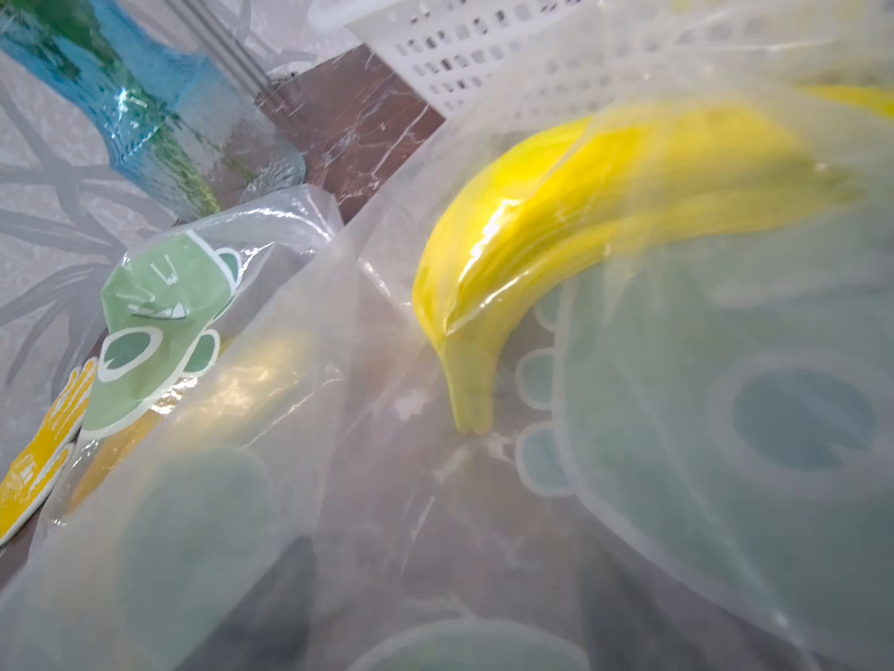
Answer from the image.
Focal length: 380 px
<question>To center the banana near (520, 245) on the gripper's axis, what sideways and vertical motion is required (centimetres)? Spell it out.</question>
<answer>Right three centimetres, up six centimetres.</answer>
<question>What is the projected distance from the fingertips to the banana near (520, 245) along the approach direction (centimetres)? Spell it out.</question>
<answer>Seven centimetres.</answer>
